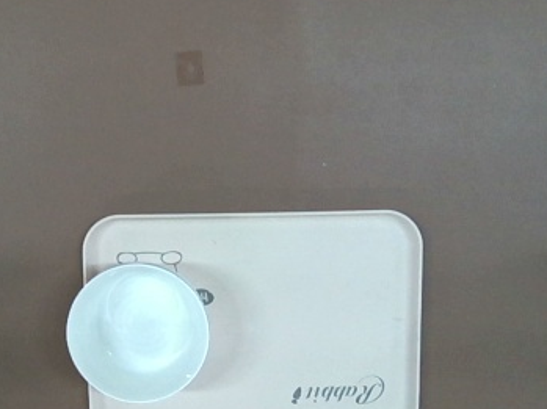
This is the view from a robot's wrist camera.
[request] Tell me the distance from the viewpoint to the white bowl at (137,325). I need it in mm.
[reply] It's about 546 mm away.
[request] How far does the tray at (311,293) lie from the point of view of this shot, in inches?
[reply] I'd say 22.0 in.
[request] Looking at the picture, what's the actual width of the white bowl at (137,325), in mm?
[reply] Approximately 119 mm.
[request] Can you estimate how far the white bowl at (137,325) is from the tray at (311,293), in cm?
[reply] It comes to 16.1 cm.
